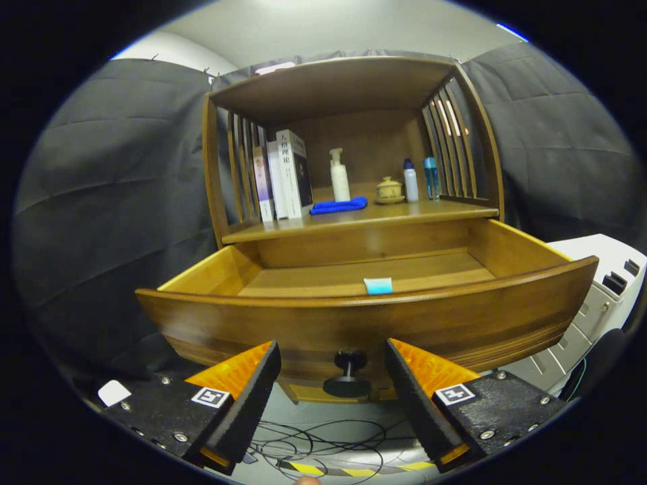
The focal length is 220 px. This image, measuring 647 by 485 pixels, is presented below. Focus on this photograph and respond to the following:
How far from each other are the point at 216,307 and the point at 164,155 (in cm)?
113.4

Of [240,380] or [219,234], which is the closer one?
[240,380]

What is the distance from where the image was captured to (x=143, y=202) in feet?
2.461

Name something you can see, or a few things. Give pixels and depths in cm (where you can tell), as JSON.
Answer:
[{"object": "drawer", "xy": [364, 317], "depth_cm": 13.3}, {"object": "worktop", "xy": [404, 213]}, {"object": "blue cloth", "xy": [337, 206], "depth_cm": 55.9}, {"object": "small lidded pot", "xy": [389, 190], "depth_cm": 55.0}, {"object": "wooden cabinet", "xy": [357, 134], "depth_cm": 62.5}, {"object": "white pump bottle", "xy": [339, 176], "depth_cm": 57.6}]

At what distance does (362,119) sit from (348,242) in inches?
18.99

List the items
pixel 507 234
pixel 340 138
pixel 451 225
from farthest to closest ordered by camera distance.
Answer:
pixel 340 138 → pixel 451 225 → pixel 507 234

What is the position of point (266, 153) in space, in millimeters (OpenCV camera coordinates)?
(-156, -281, 545)

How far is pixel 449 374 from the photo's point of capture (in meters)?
0.078

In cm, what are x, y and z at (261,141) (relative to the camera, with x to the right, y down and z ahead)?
(-20.4, -38.2, 63.2)

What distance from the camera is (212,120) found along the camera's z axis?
1.179 feet

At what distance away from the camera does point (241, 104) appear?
0.433m

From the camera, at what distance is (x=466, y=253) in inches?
16.71

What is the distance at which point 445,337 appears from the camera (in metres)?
0.130

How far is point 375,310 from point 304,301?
47mm

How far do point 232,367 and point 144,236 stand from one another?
1.019 metres

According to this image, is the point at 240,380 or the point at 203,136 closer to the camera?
the point at 240,380

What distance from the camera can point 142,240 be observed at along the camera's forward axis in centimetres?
75.1

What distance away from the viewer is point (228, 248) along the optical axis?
0.406 meters
